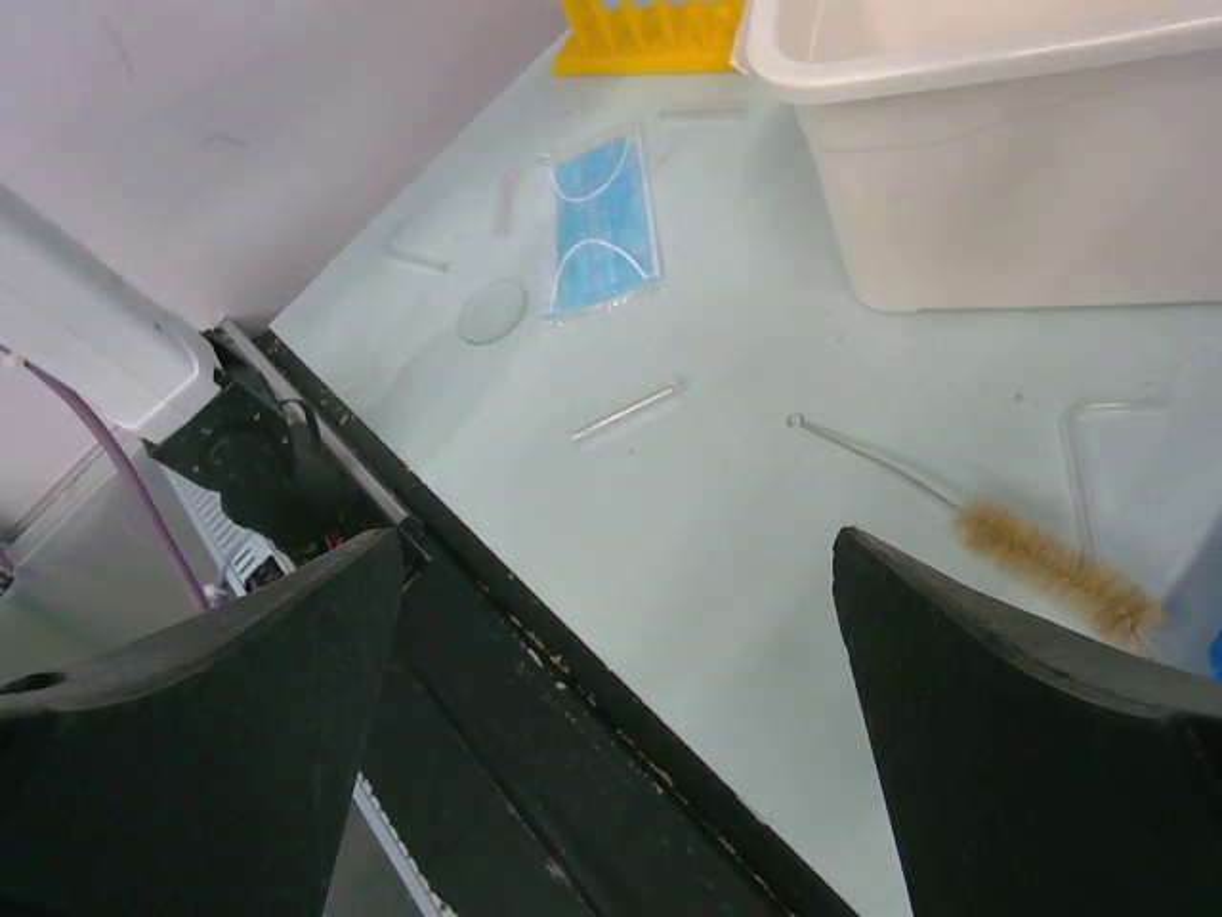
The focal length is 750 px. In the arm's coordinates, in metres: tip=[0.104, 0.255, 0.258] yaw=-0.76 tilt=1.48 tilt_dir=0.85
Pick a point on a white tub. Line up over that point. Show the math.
White tub: at (1016, 151)
Where the gripper would land: (835, 772)
Offset right in the picture ≈ 0.133 m
Offset up in the picture ≈ 0.214 m
Picture right, in the arm's axes = (cos(yaw), sin(yaw)) = (cos(-0.76), sin(-0.76)) = (0.725, -0.689)
Picture up, in the arm's axes = (-sin(yaw), cos(yaw)) = (0.689, 0.725)
Move = offset right · picture right + offset up · picture up = 0.133 · (0.725, -0.689) + 0.214 · (0.689, 0.725) = (0.244, 0.064) m
Target = tip + move = (0.104, 0.255) + (0.244, 0.064) = (0.348, 0.319) m
Length of the move = √(0.244² + 0.064²) = 0.252 m
Lined up before the move (within 0.02 m)? 0.252 ≥ 0.02, so no
